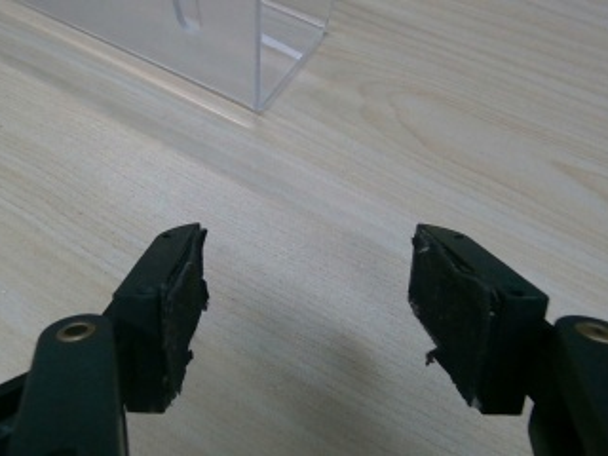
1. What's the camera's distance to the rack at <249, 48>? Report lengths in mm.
~138 mm
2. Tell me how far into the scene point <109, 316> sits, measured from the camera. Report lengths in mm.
~66 mm
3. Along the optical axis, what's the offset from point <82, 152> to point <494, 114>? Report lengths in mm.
~32 mm
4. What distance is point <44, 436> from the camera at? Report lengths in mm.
~44 mm
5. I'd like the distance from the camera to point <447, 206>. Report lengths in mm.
~156 mm
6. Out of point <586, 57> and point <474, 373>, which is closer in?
point <474, 373>
